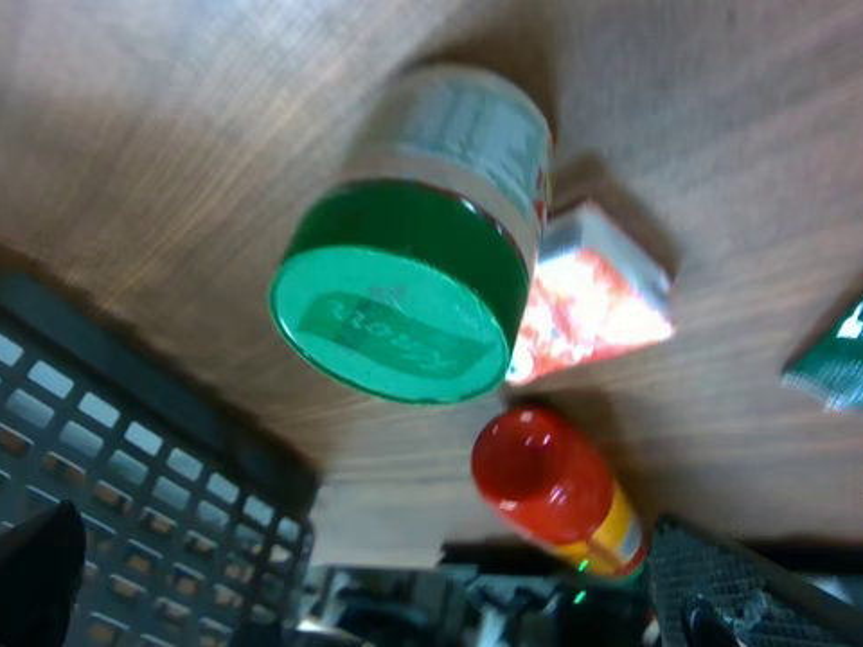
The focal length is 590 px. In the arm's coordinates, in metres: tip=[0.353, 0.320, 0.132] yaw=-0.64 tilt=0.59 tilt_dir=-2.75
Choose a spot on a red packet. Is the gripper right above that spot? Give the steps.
Red packet: pixel (596, 315)
Where the gripper would land: (465, 241)
Error right in the image: about 0.046 m
Error up in the image: about -0.065 m
Image right, in the arm's axes = (cos(yaw), sin(yaw)) = (cos(-0.64), sin(-0.64)) = (0.802, -0.597)
Image up, in the arm's axes = (-sin(yaw), cos(yaw)) = (0.597, 0.802)
Move = error right * image right + error up * image up = 0.046 * (0.802, -0.597) + (-0.065) * (0.597, 0.802) = (-0.002, -0.080) m
New position = tip + move = (0.353, 0.320) + (-0.002, -0.080) = (0.351, 0.240) m
Distance to move = sqrt((-0.002)^2 + (-0.080)^2) = 0.080 m
Lined up (within 0.02 m)? 0.080 >= 0.02, so no
